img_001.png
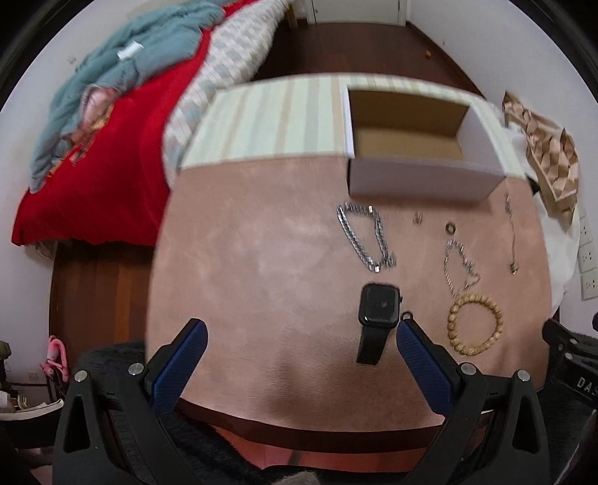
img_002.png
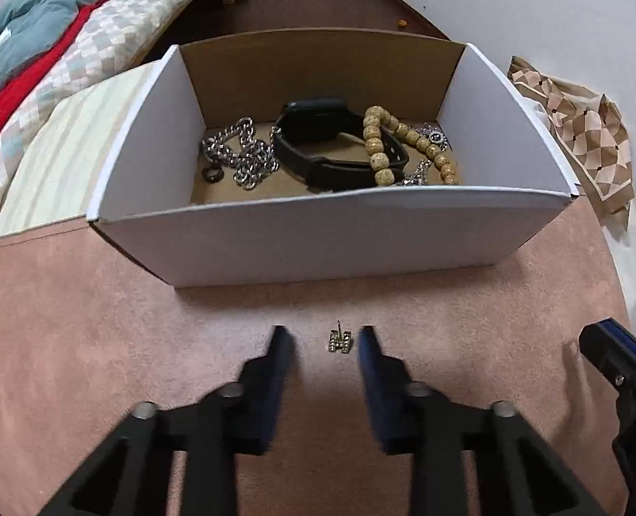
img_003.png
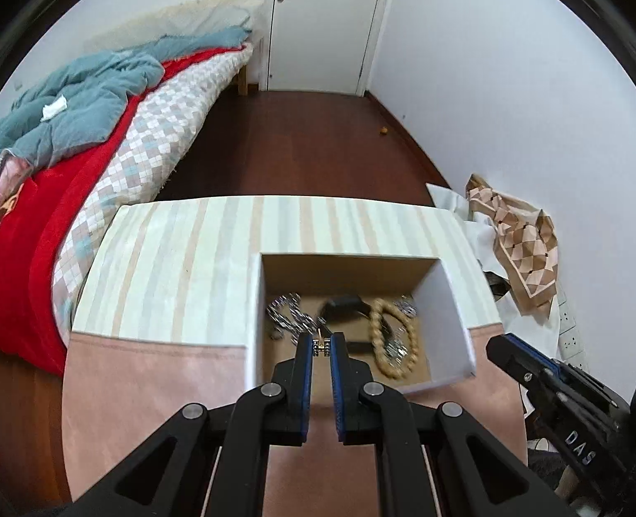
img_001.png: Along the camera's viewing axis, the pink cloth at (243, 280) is 245 mm out.
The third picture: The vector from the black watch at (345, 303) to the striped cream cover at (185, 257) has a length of 196 mm.
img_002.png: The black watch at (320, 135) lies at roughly 166 mm from the camera.
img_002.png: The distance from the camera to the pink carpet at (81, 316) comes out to 131 mm.
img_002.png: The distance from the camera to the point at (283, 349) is 111 mm.
